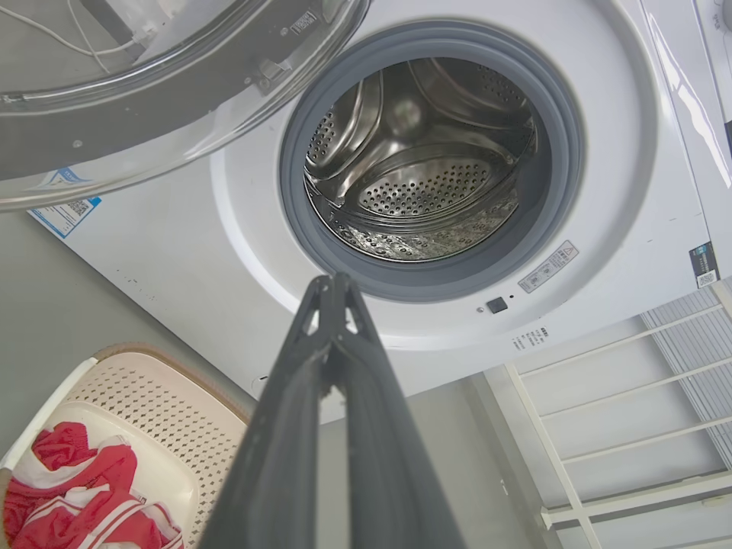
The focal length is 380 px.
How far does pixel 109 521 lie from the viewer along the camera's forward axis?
0.359 m

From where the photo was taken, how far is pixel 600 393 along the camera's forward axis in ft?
5.285

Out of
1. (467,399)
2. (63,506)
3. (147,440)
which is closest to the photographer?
(63,506)

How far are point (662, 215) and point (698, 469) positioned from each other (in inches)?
59.82

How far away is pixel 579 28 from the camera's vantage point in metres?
0.336

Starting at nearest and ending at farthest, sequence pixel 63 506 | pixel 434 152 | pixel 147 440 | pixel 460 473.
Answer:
pixel 63 506 < pixel 147 440 < pixel 434 152 < pixel 460 473

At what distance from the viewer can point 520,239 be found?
48.0cm

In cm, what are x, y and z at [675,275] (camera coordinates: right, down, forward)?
(37.6, 0.1, 46.9)

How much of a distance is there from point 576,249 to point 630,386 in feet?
4.734

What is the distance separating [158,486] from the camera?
0.498 metres

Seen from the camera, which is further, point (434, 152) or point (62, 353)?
point (434, 152)

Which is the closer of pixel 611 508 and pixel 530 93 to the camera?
pixel 530 93

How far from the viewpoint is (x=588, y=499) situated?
5.155 feet

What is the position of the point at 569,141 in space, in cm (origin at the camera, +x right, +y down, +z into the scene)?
(21.3, -14.0, 39.9)

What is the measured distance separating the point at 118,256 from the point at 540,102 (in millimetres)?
564

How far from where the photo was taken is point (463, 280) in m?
0.518

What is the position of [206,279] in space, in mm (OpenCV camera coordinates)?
(-228, 7, 521)

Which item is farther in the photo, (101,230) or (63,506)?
(101,230)

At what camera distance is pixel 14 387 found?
409 millimetres

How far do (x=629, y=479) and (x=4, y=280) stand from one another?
200.1cm

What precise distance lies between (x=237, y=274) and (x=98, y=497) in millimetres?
292

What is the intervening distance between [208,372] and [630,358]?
1.647m

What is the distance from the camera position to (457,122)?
0.734m
